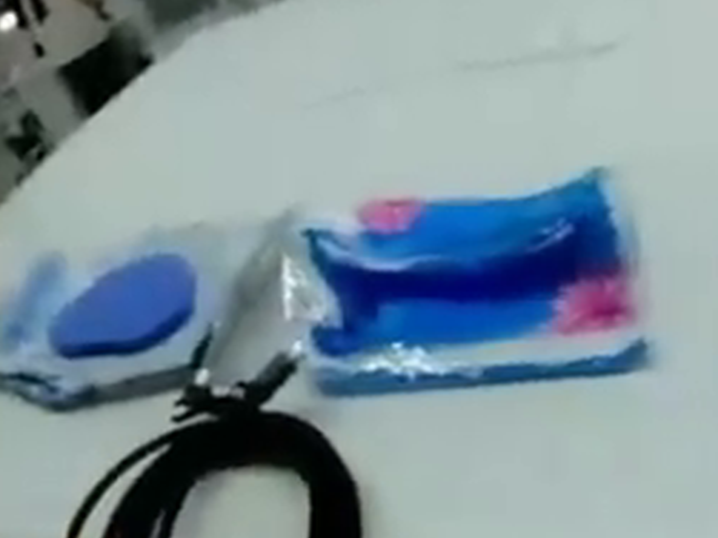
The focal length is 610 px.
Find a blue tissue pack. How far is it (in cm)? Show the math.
Pixel: (456, 290)
Endpoints: (299, 314), (637, 267)
Apparent span = sqrt((637 - 299)^2 + (314 - 267)^2) = 341 px
Physical span ≈ 13.8 cm
Distance from the camera = focal length * physical span / apparent span = 610 * 13.8 / 341 = 24.7 cm
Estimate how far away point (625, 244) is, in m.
0.234
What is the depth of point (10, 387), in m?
0.331
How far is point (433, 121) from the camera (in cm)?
37.5
